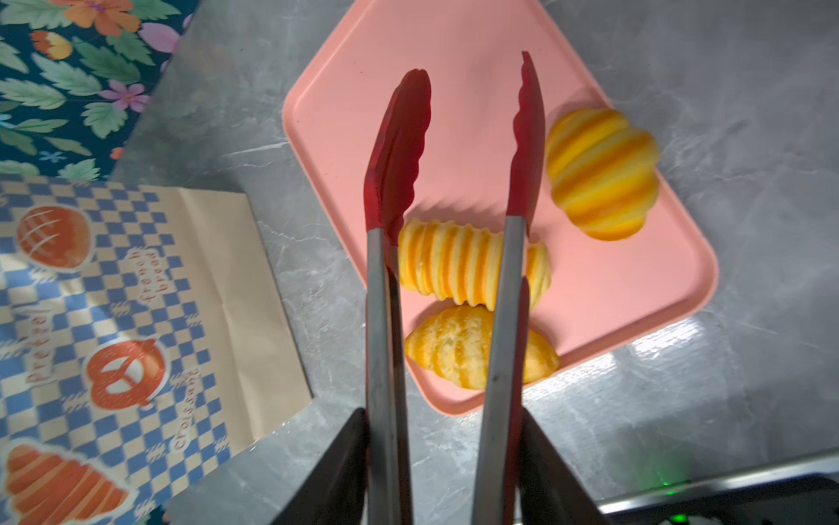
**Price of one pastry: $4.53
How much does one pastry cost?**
$4.53

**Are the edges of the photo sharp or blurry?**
Blurry

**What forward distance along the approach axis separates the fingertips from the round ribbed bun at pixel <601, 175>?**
~12.3 centimeters

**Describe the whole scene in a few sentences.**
A pair of tongs with red tips and grey arms reaches over a pink tray holding three yellow ridged pastry-like items. The tray rests on a grey marbled surface. To the left are a blue-and-white checkered paper bag printed with baked goods and a dark floral-patterned item.

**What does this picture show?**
Red-tipped tongs are held over a pink tray with three yellow ridged bread-like items, beside a checkered bakery bag on a grey surface.

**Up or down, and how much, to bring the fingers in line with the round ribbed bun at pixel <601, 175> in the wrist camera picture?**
4.6 centimeters up

